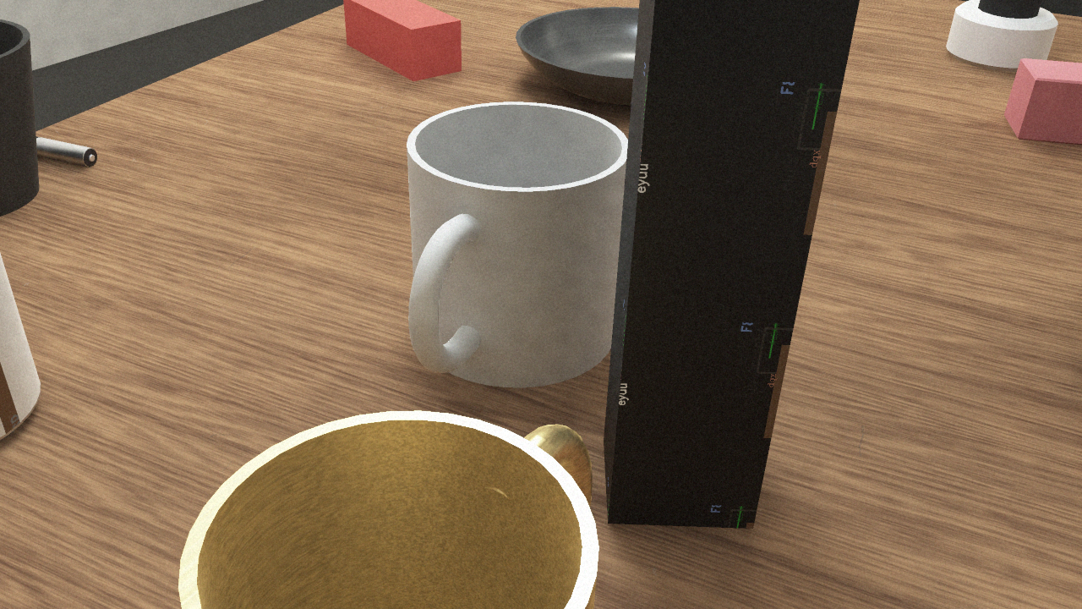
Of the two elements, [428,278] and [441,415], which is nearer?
[441,415]

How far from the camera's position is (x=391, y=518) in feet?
0.722

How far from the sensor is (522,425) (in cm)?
35.4

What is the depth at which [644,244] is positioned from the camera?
0.258m

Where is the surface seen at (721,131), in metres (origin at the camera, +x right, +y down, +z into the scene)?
(0.044, -0.043, 0.241)

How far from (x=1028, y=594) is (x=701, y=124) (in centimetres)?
17.8

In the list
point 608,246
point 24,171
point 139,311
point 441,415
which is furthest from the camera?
point 24,171

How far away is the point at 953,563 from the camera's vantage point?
30.4 centimetres

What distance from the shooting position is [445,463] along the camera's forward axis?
211 millimetres

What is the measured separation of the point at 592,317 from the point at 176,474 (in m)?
0.157

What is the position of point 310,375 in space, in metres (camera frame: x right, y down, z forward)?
(-0.089, 0.027, 0.376)

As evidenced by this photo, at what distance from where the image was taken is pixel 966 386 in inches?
15.03

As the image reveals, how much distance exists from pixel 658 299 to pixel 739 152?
47 millimetres

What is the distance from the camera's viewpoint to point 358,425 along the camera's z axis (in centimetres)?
20.4

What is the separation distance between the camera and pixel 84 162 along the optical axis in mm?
520

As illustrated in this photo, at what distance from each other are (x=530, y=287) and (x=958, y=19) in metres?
0.517

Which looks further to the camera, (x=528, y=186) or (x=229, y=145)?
(x=229, y=145)
